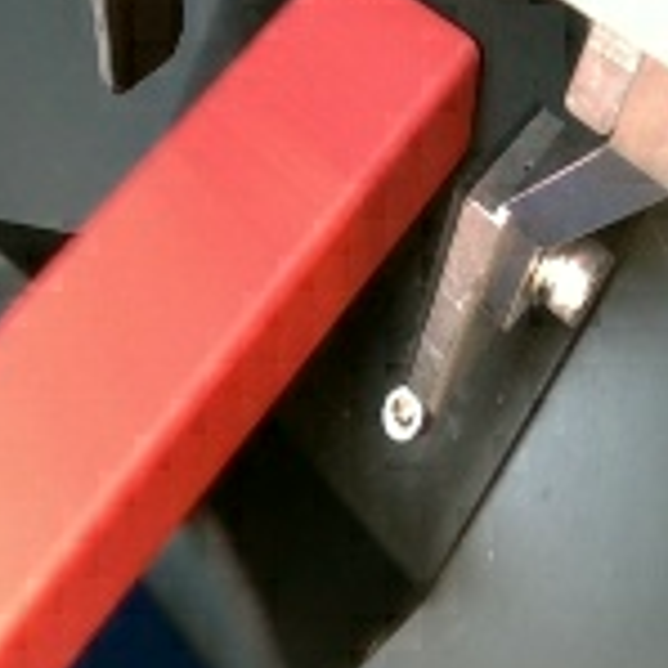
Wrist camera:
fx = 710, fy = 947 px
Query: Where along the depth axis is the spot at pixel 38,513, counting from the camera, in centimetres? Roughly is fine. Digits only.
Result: 11
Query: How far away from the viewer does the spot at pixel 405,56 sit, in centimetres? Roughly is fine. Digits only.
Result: 15
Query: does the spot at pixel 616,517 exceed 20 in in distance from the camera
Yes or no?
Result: No
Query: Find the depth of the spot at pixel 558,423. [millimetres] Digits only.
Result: 170
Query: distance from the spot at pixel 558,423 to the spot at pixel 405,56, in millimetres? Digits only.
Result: 72
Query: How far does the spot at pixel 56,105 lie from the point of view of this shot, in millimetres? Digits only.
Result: 239
